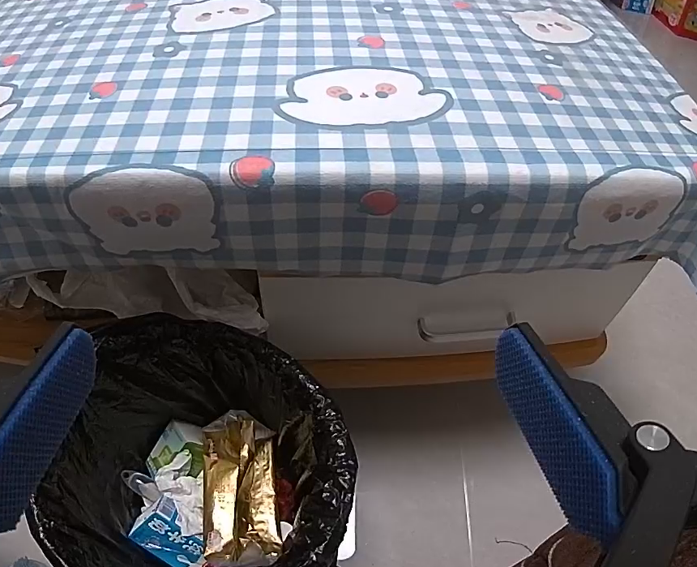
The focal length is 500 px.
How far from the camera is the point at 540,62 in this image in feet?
1.284

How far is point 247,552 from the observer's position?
17.19 inches

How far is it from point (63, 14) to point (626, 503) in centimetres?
58.7

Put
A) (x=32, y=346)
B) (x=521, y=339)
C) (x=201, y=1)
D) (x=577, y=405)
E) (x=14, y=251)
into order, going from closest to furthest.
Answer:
(x=577, y=405)
(x=521, y=339)
(x=14, y=251)
(x=201, y=1)
(x=32, y=346)

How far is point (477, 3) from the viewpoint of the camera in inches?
18.16

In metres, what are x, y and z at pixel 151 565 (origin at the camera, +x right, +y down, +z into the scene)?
(-0.204, 0.326, 0.463)

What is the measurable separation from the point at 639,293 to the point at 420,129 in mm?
732

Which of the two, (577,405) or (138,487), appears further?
(138,487)

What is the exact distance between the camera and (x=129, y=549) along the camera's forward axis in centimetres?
44.7

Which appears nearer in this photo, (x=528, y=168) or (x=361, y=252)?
(x=528, y=168)

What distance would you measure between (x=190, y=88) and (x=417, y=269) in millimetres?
214

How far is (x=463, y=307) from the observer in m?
0.484

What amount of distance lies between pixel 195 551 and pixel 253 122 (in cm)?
46.5

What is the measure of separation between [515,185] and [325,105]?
0.141 m

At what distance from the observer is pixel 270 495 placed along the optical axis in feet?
1.652

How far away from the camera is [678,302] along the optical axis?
32.45 inches

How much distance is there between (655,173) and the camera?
1.024 feet

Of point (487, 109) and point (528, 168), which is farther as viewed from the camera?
point (487, 109)

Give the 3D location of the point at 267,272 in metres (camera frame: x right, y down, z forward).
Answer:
(-0.067, -0.008, 0.414)

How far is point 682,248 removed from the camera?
0.386m

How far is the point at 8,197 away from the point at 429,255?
297 millimetres

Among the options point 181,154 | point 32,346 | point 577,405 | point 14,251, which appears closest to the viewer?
point 577,405

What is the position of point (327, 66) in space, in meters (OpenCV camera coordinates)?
(-0.015, -0.166, 0.359)
